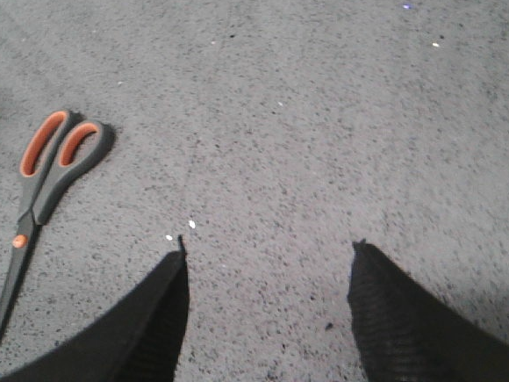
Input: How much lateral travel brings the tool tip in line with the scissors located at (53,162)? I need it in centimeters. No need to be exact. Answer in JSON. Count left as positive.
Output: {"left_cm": 18}
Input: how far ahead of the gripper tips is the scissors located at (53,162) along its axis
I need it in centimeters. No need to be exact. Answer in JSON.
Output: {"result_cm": 23}
